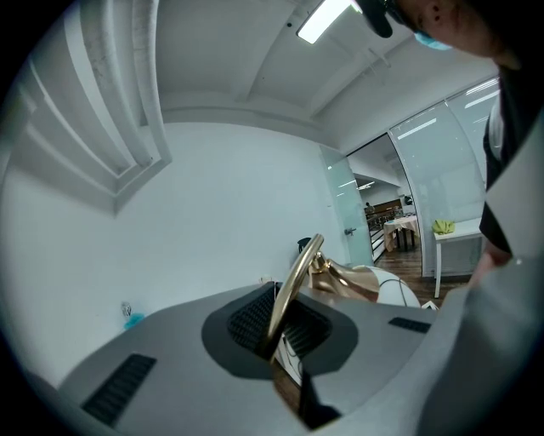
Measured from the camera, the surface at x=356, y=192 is 2.012 metres away.
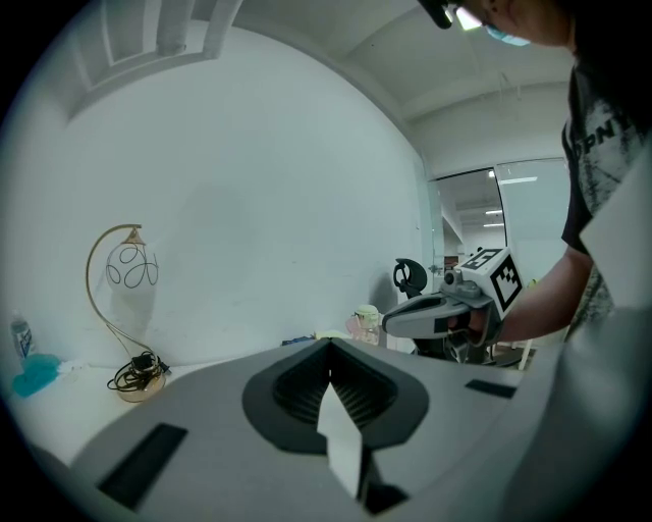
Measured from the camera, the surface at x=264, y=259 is 0.492 metres away.
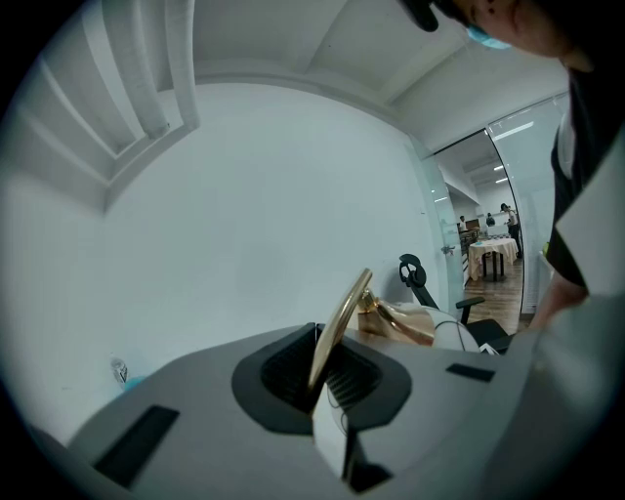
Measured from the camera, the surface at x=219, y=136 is 0.574 metres away.
